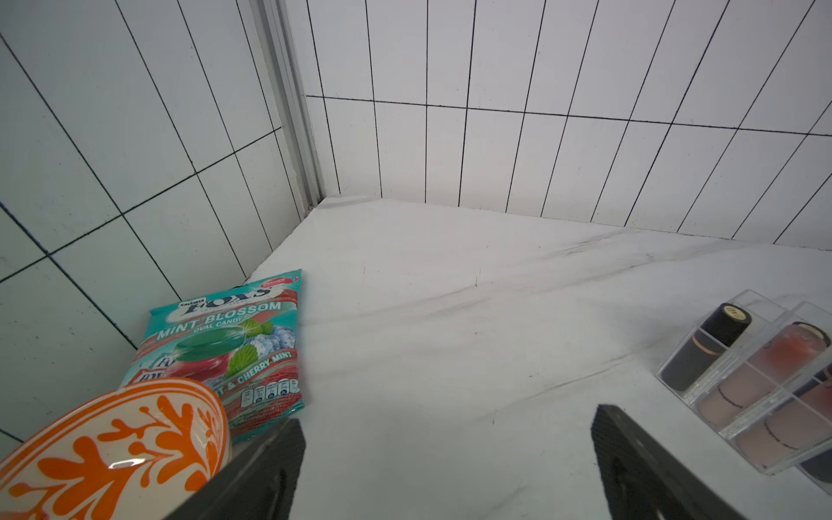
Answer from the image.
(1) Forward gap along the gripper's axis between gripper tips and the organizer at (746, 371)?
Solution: 7.9 cm
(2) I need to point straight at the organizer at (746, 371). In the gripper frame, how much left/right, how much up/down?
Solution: Right by 20.9 cm, down by 6.0 cm
